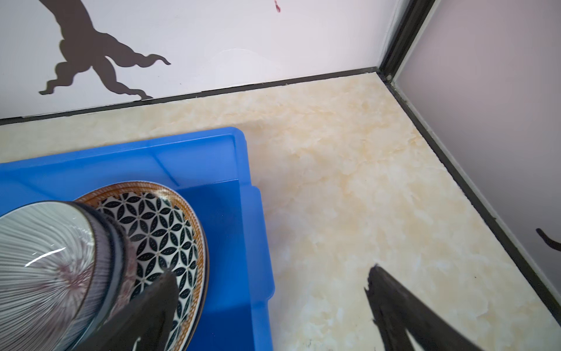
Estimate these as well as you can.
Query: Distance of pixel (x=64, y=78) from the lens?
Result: Roughly 375 mm from the viewpoint.
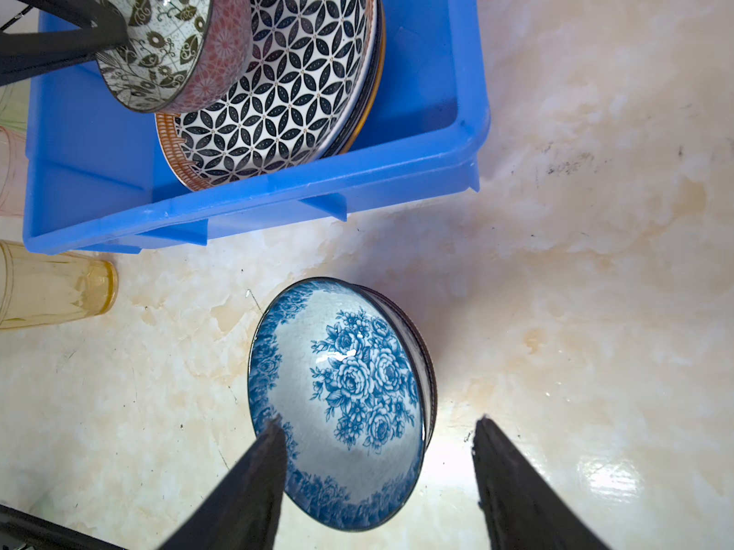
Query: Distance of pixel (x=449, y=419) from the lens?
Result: Roughly 212 mm from the viewpoint.
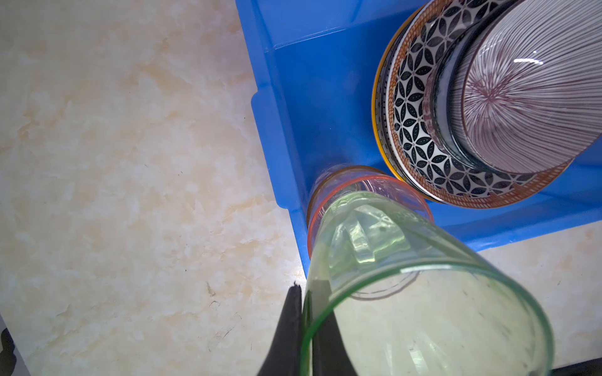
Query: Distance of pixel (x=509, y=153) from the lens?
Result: Roughly 176 mm from the viewpoint.
